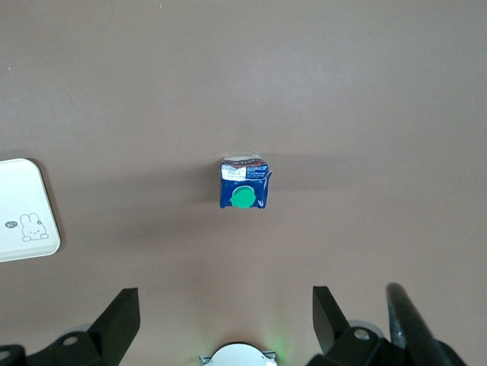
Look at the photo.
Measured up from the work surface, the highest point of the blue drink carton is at 21 centimeters.
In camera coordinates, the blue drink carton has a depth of 42 centimeters.
